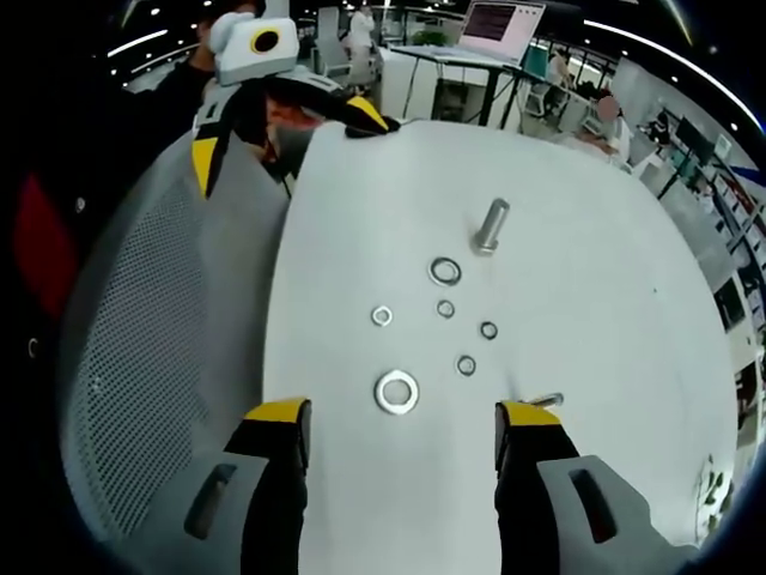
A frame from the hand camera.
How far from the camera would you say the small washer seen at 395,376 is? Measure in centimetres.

19.9 cm

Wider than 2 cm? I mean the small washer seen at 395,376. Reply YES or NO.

YES

